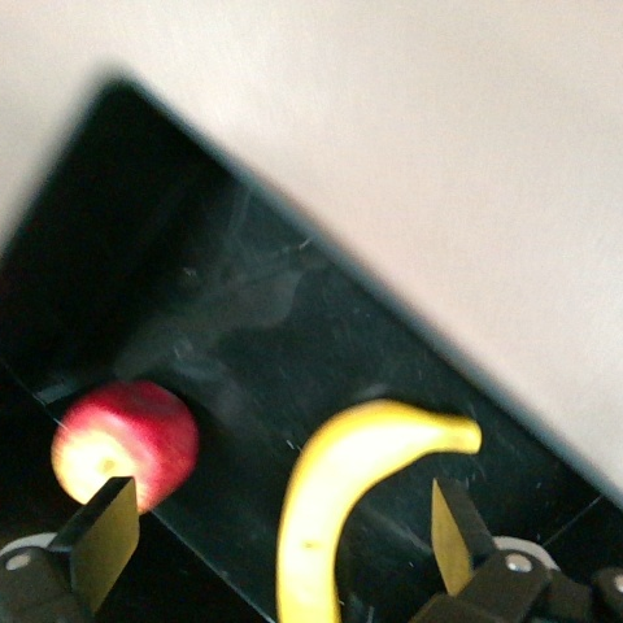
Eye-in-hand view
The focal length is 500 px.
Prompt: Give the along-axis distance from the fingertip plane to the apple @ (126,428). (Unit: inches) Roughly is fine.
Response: 4 inches

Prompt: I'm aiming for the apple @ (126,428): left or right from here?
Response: left

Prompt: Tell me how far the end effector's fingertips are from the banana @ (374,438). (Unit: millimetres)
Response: 108 millimetres

